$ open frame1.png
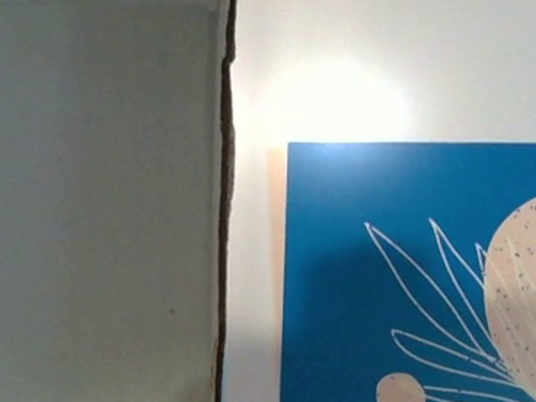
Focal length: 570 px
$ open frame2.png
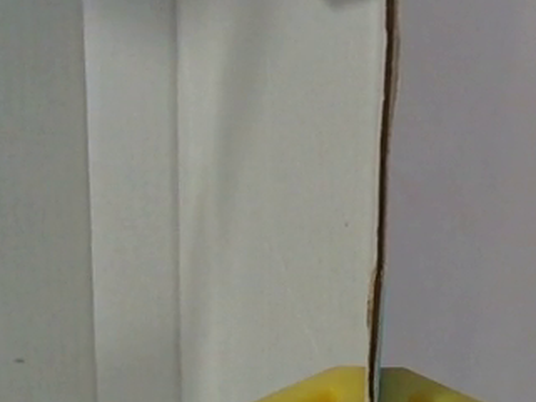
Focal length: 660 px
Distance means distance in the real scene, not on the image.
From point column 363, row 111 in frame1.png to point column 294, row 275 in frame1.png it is 13.5 centimeters.
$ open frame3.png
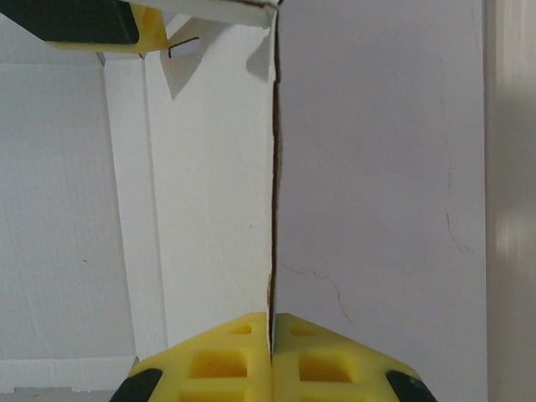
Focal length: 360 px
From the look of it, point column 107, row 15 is 10.1 centimeters from the camera.
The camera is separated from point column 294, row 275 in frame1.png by 43.8 centimeters.
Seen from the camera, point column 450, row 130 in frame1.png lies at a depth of 44.5 centimeters.
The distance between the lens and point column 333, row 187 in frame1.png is 44.5 centimeters.
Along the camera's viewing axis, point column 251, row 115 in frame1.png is 45.5 centimeters out.
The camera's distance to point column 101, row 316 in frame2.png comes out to 22.7 centimeters.
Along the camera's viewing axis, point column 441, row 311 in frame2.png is 34.0 centimeters out.
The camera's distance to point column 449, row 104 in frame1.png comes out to 44.8 centimeters.
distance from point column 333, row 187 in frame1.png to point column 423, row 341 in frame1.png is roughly 13.2 centimeters
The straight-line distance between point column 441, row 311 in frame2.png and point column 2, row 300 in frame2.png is 21.7 centimeters.
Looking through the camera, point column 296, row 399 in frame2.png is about 8.2 centimeters away.
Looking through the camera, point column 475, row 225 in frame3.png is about 44.8 centimeters away.
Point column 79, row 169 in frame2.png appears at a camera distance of 21.3 centimeters.
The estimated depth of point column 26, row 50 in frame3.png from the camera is 19.5 centimeters.
